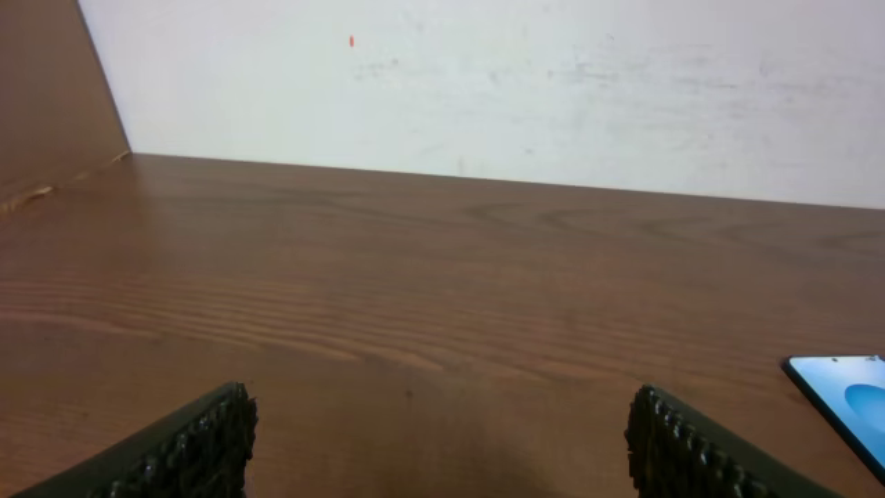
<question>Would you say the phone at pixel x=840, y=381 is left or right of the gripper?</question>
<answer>right</answer>
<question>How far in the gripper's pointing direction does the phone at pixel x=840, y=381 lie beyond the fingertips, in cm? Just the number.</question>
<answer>16.8</answer>
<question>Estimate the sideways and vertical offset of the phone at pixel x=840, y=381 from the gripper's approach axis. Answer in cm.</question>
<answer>right by 27.5, then down by 14.6</answer>
